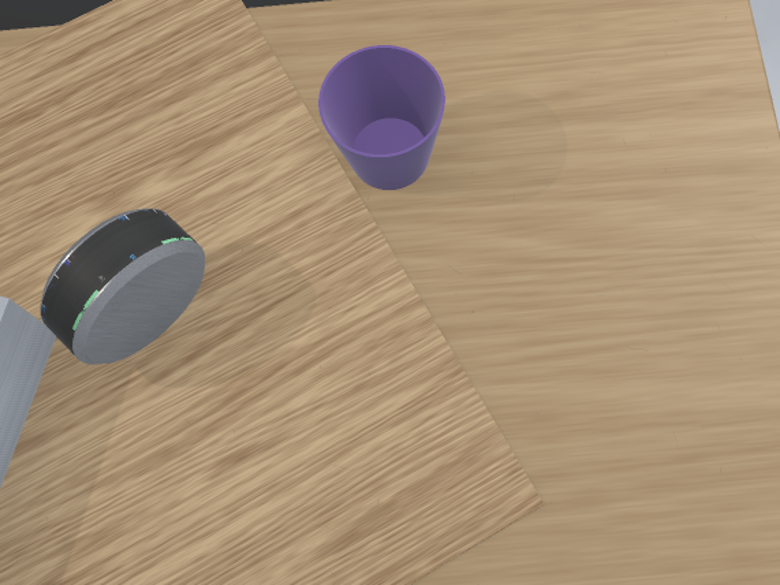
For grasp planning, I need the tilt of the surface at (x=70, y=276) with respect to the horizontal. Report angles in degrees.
Around 22°

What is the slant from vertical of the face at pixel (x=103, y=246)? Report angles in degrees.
Around 82°

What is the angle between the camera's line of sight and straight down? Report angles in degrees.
Around 19°

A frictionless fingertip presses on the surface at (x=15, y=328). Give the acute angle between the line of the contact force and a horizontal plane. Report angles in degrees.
Around 0°

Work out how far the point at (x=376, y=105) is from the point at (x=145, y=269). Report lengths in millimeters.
Around 174 mm

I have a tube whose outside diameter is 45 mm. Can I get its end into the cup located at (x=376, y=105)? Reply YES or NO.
YES

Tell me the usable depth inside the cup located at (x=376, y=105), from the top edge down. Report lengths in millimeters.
Around 62 mm

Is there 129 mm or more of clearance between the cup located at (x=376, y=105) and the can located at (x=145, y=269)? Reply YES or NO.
NO

